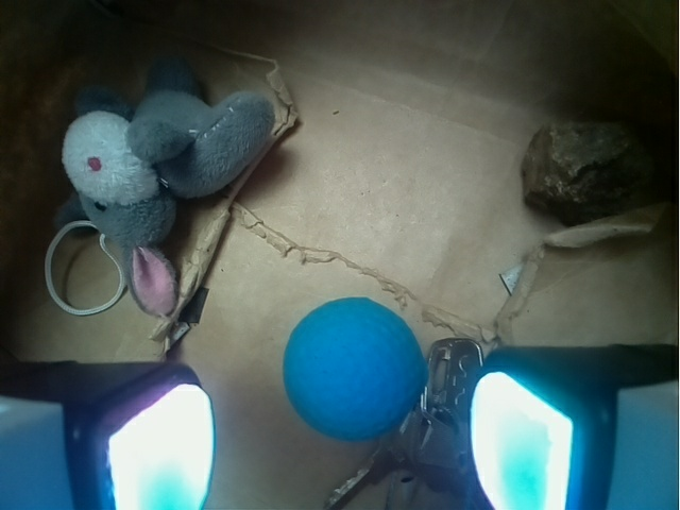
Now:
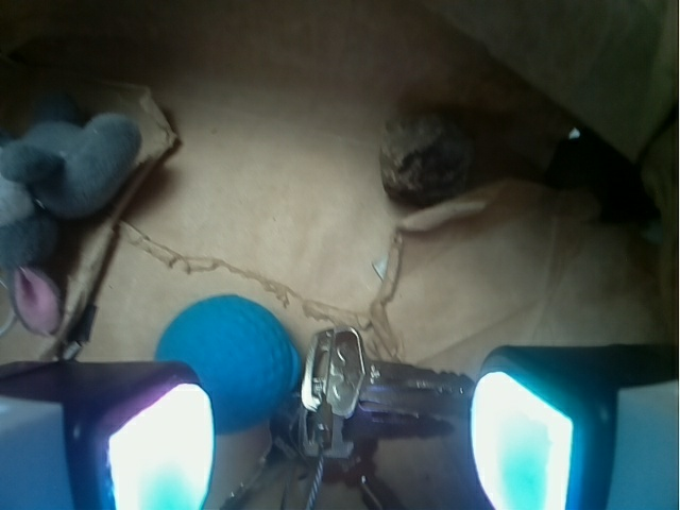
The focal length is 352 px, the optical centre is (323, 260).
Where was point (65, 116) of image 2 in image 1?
[184, 86]
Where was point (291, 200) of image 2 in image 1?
[417, 196]
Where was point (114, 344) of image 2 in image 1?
[224, 329]
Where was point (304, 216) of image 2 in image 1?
[430, 215]
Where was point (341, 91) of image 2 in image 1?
[484, 81]
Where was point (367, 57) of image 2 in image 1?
[523, 48]
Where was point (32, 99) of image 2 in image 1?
[136, 61]
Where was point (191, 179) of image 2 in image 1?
[310, 163]
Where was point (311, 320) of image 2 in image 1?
[429, 326]
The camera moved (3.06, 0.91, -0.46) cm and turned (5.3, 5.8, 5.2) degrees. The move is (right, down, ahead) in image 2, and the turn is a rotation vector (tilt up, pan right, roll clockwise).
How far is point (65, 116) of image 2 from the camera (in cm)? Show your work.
Same point in image 1: (184, 86)
Lens distortion: too large to triangulate
Depth ≈ 12.2 cm
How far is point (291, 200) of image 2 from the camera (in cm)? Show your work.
Same point in image 1: (417, 196)
Lens distortion: small
Without the rotation = (417, 196) rotated by (-5.3, -5.8, -5.2) degrees = (374, 224)
Parallax in x = 374 - 291 = 83 px
Pixels from centre = 374 - 323 = 51 px
Depth = (focal length * move right - pixels from centre * move ahead) / parallax = (352 * 3.06 - 51 * (-0.46)) / 83 = (1077.12 - (-23.46)) / 83 = 1100.58 / 83 = 13.3 cm
